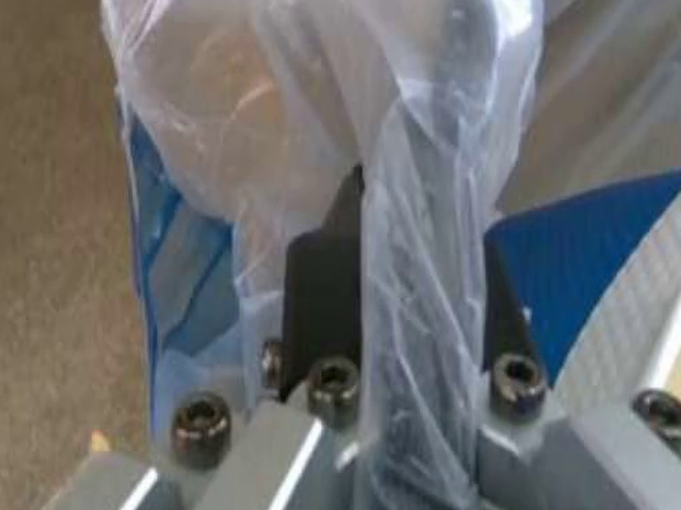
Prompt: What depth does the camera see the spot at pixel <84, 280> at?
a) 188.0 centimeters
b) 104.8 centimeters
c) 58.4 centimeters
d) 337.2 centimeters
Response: c

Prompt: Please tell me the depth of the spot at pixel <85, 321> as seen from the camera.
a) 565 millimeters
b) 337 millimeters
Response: a

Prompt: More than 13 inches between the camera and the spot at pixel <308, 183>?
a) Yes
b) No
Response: b

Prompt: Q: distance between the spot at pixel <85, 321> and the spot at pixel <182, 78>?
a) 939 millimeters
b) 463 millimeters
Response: b

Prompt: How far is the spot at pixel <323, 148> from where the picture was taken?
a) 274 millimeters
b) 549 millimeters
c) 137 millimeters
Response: c

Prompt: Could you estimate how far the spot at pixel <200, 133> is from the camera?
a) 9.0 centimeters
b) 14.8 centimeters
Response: b

